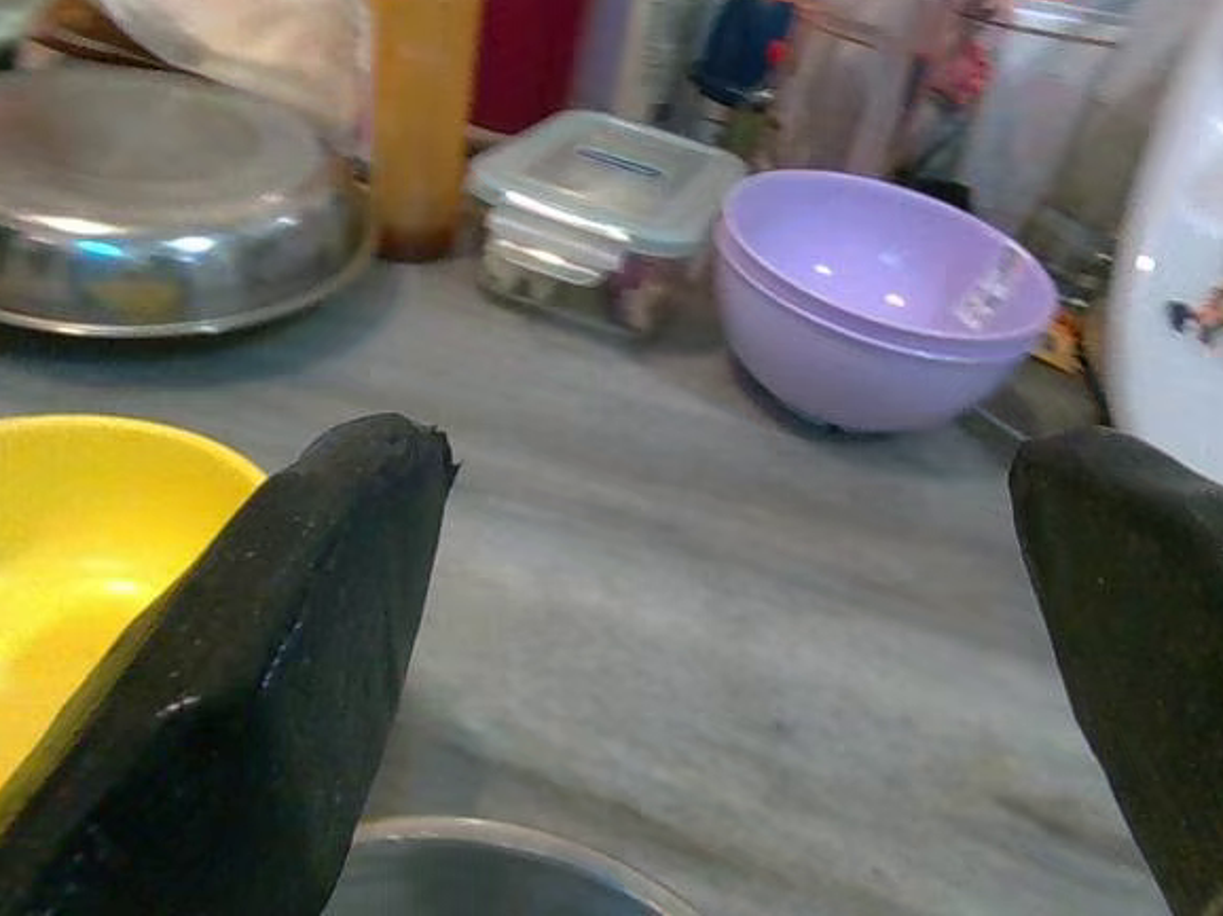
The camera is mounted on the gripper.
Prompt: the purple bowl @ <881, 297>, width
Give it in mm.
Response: 129 mm

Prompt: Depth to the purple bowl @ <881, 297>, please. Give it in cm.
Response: 41.2 cm

